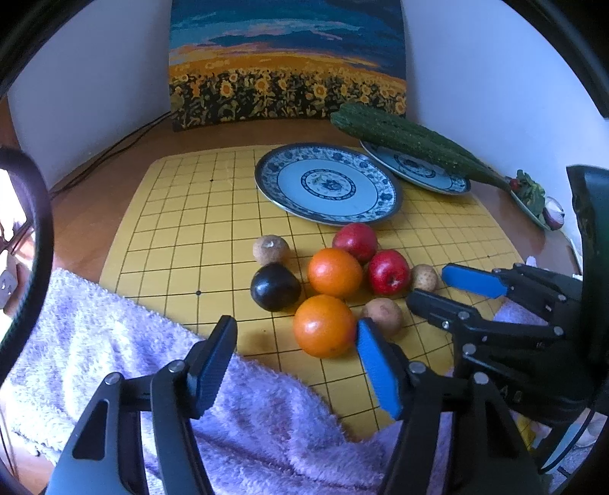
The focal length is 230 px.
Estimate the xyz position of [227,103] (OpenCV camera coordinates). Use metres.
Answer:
(-0.119, -0.274, 0.329)

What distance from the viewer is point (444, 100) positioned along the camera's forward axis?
38.2cm

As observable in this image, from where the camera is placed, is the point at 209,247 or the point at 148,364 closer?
the point at 148,364

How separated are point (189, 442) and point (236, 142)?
34.0 cm

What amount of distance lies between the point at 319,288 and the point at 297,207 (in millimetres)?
86

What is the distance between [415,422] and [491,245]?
0.874 feet

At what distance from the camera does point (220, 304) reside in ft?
0.468

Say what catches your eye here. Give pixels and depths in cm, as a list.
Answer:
- lilac towel (114, 343): 10.6 cm
- dark plum (275, 286): 12.8 cm
- sunflower painting (287, 65): 31.5 cm

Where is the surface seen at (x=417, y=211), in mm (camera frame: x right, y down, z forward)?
(132, -52, 223)

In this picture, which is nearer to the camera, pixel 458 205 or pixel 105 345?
pixel 105 345

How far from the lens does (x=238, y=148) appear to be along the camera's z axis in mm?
276

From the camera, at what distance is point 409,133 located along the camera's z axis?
252mm

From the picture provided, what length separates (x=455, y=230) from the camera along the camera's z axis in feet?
0.695

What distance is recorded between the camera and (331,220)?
18.0cm

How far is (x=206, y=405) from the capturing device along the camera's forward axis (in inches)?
2.58

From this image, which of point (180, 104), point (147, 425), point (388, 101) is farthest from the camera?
point (388, 101)

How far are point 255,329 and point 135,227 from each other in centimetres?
15.0

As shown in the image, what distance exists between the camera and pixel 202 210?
19.6 cm
